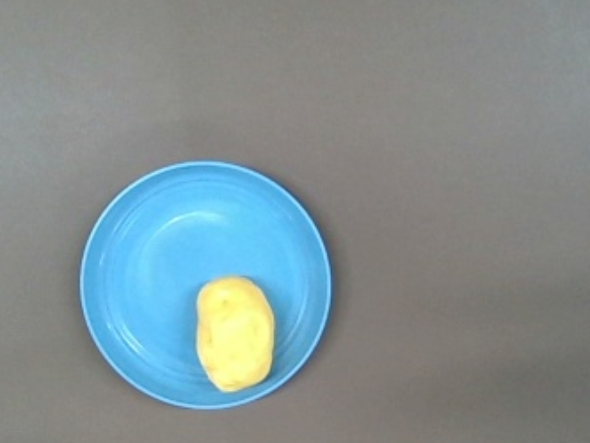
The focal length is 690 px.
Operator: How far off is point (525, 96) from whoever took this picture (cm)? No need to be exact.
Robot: ~56 cm
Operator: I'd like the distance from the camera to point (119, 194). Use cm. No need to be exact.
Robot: ~54 cm
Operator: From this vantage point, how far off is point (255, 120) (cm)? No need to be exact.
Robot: ~56 cm
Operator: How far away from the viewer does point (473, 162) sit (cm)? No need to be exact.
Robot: ~57 cm
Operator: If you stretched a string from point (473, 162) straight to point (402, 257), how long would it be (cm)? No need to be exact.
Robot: ~9 cm
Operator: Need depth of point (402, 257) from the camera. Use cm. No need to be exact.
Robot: ~57 cm
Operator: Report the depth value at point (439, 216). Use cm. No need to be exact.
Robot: ~57 cm
